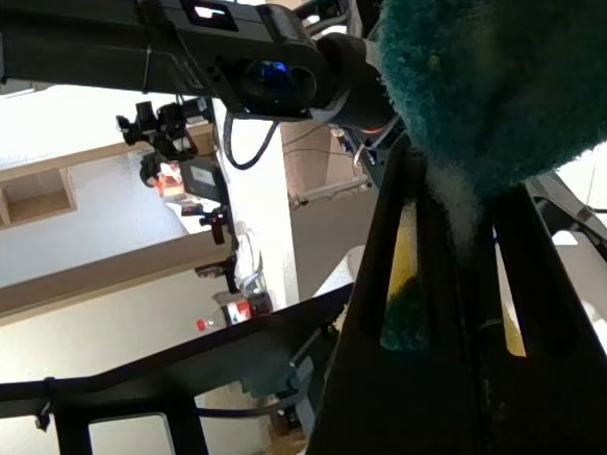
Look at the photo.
Q1. Quick sanity check: the surface at (424, 143) more than 0.24 metres out from the camera?
1. Yes 2. No
A1. 2.

Q2. At what distance from the camera does the surface at (111, 328) appear?
1. 8.15 metres 2. 4.03 metres
A2. 2.

Q3. How far is the surface at (102, 186) beyond the surface at (581, 220) as seen from the camera?
1. 4.34 metres 2. 7.72 metres
A3. 1.

Q4. what depth is the surface at (47, 279) at
1. 4.04 metres 2. 5.78 metres
A4. 1.

Q5. Does the gap between the lens and the surface at (39, 206) exceed 2.6 metres?
1. No 2. Yes
A5. 2.

Q6. i need the depth for the surface at (256, 354)
1. 0.33 metres 2. 0.17 metres
A6. 1.

